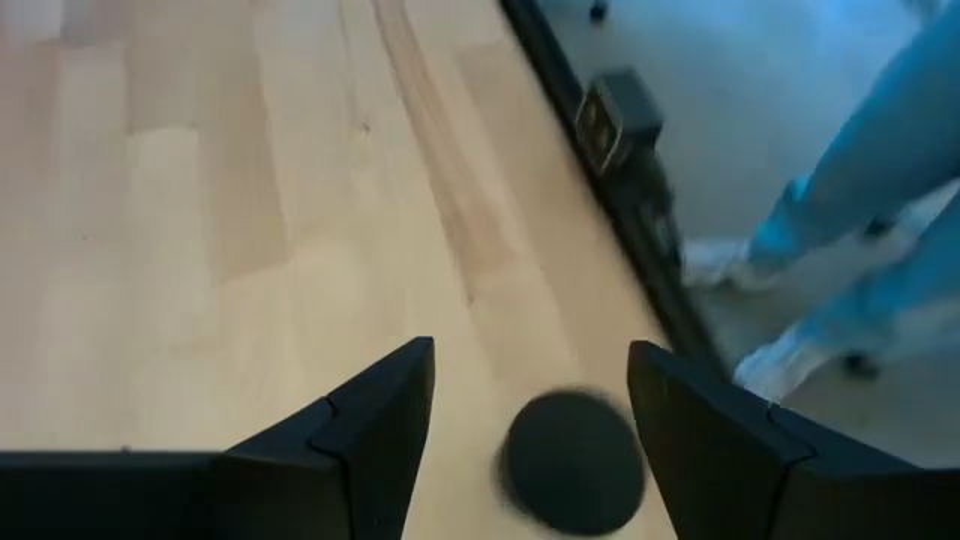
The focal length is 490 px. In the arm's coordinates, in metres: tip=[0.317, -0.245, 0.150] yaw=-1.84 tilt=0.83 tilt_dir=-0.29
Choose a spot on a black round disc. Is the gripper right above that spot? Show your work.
Black round disc: at (570, 459)
Where the gripper would land: (512, 412)
Error right in the picture: about 0.019 m
Error up in the picture: about -0.015 m
Picture right, in the arm's axes = (cos(yaw), sin(yaw)) = (cos(-1.84), sin(-1.84)) = (-0.266, -0.964)
Picture up, in the arm's axes = (-sin(yaw), cos(yaw)) = (0.964, -0.266)
Move = error right * picture right + error up * picture up = 0.019 * (-0.266, -0.964) + (-0.015) * (0.964, -0.266) = (-0.020, -0.014) m
New position = tip + move = (0.317, -0.245) + (-0.020, -0.014) = (0.297, -0.259) m
Distance to move = sqrt((-0.020)^2 + (-0.014)^2) = 0.024 m
Lined up (within 0.02 m)? 0.024 >= 0.02, so no
